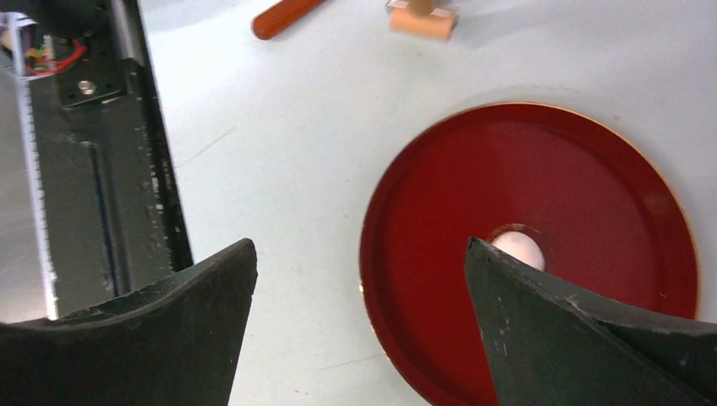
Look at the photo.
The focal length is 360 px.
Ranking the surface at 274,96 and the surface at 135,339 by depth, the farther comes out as the surface at 274,96.
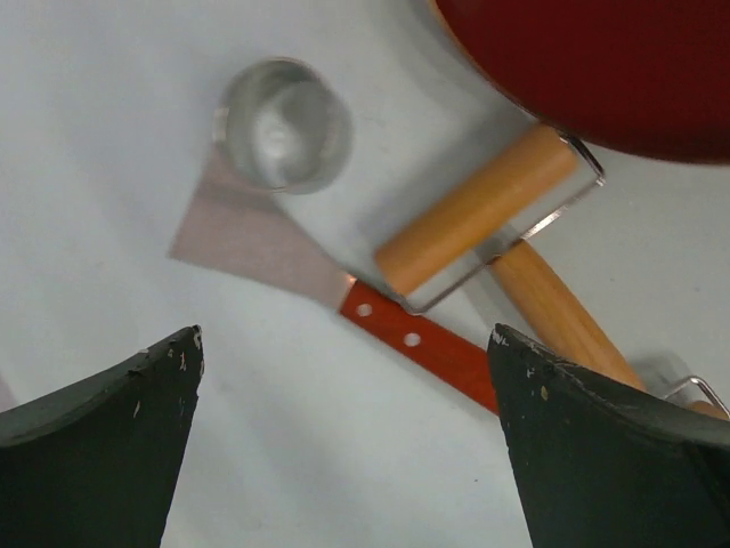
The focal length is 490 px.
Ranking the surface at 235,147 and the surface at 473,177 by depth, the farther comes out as the surface at 235,147.
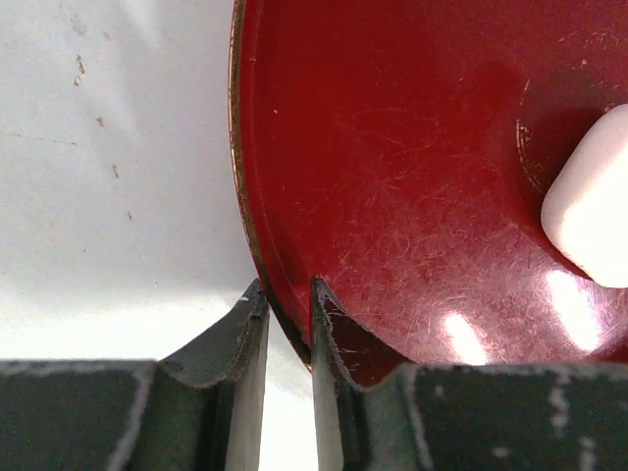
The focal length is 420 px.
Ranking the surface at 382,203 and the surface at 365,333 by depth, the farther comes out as the surface at 382,203.
